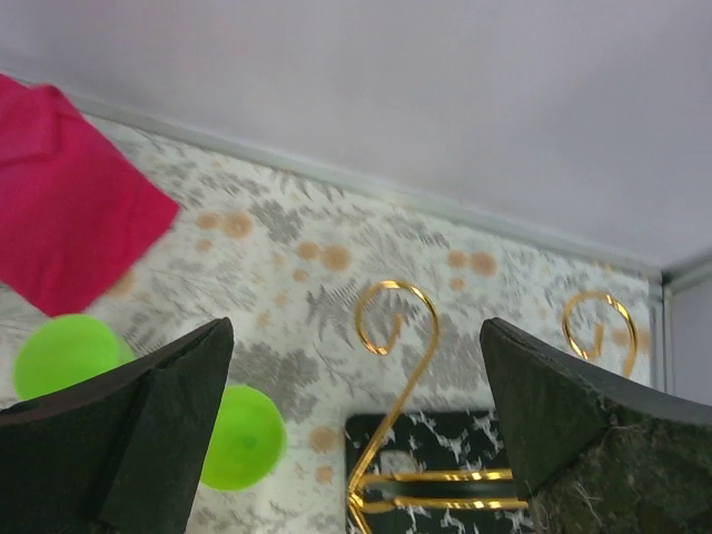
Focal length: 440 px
### So how far is point 570,27 from point 248,172 in millimetres?
Roughly 449 mm in a straight line.

### Depth reading at point 431,346 in millimetres?
About 574 mm.

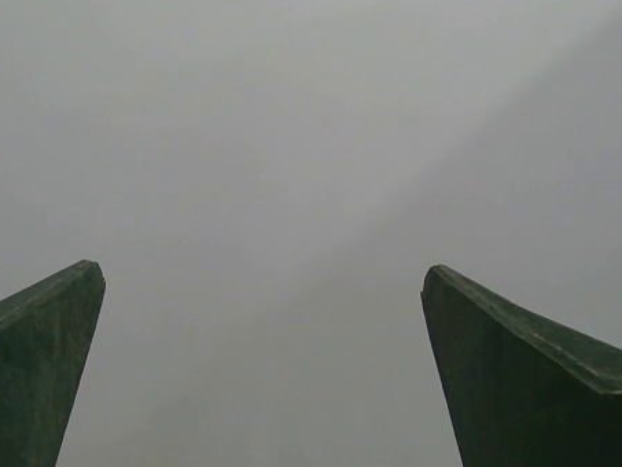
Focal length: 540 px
### So how far is point 534,98 from point 426,371 in millimetres?
Roughly 280 mm in a straight line.

### Depth reading at point 349,409 in millimetres?
About 463 mm.

